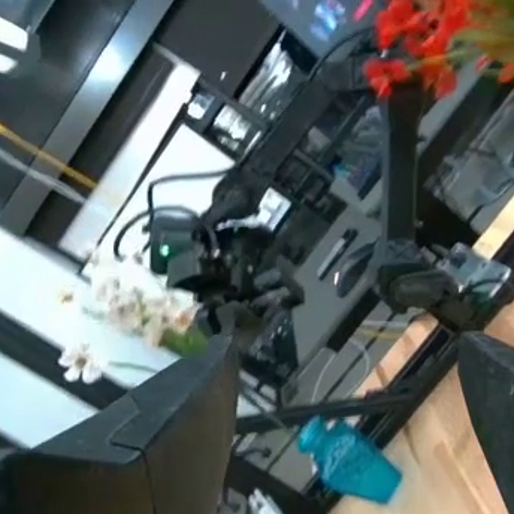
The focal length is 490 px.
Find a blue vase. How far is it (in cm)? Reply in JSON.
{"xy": [359, 472], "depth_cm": 57.8}
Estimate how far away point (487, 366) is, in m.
0.09
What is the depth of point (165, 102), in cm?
316.5
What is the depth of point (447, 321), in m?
0.66
